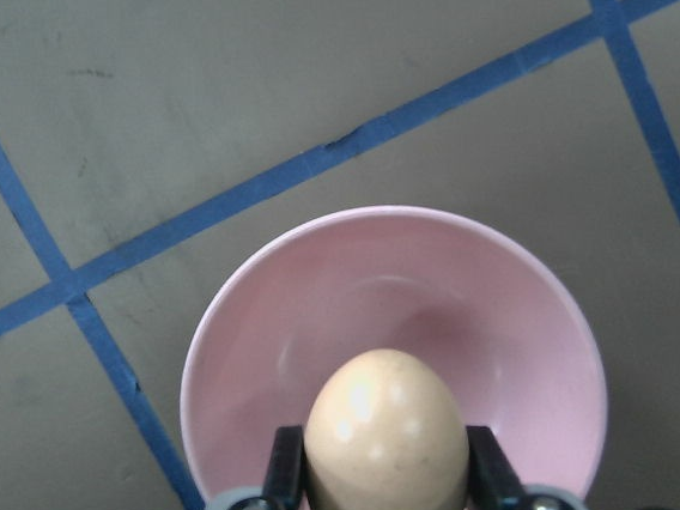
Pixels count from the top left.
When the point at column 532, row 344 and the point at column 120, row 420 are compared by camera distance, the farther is the point at column 120, row 420.
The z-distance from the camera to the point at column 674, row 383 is 8.8 inches.
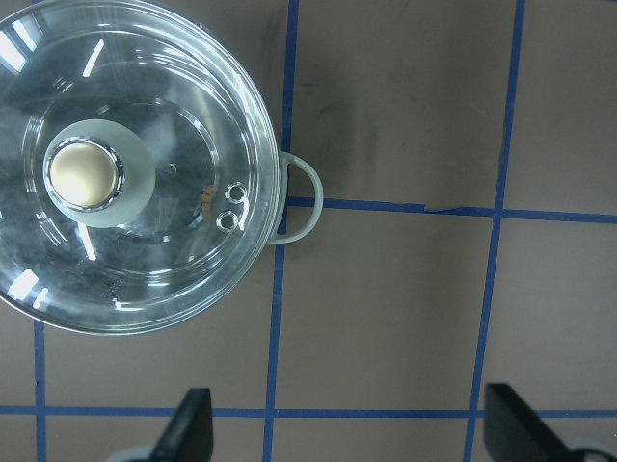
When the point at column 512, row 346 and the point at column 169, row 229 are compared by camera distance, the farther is the point at column 512, row 346.
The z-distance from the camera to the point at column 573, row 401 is 20.9 inches.
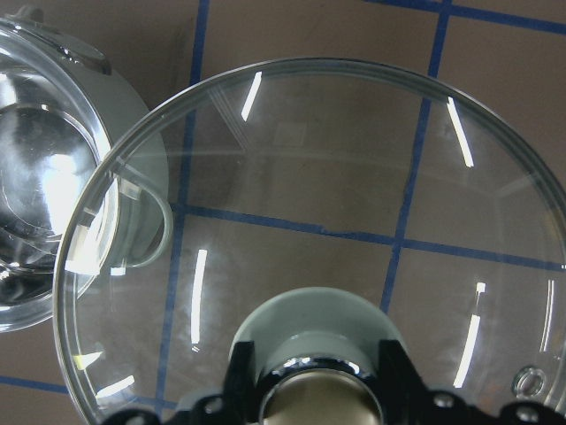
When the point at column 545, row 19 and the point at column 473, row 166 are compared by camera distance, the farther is the point at column 545, row 19.
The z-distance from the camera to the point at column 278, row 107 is 6.9 inches.
